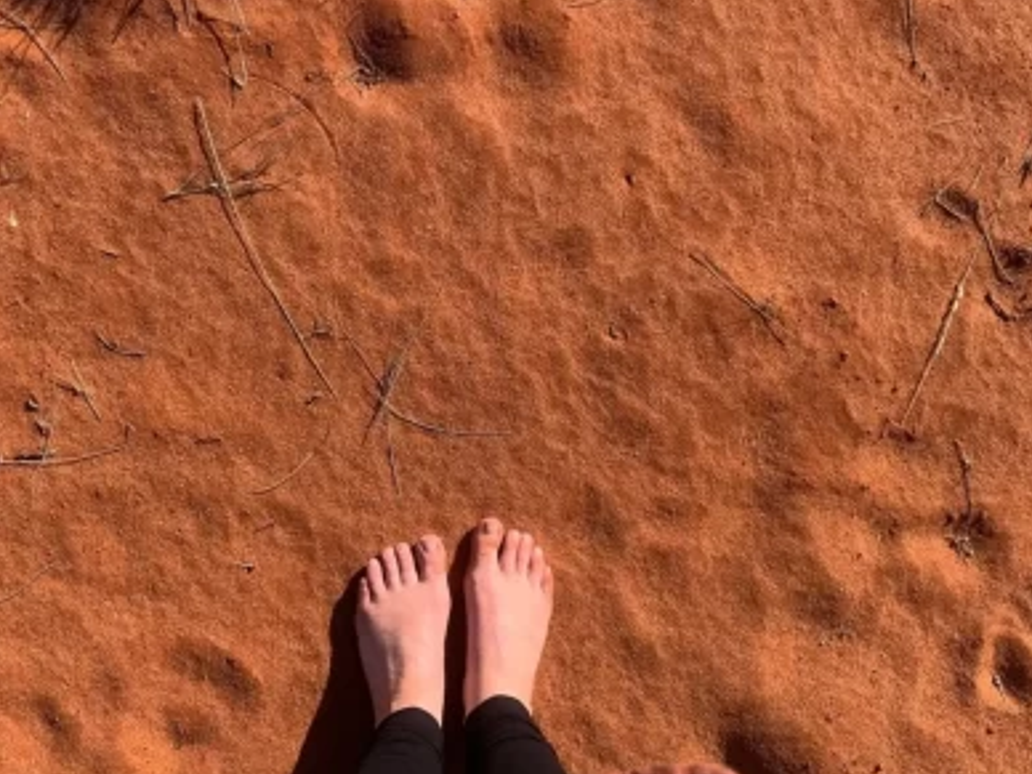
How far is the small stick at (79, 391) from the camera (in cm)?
239.5
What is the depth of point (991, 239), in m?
2.52
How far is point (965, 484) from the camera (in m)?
2.51
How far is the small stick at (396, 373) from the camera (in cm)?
244.3
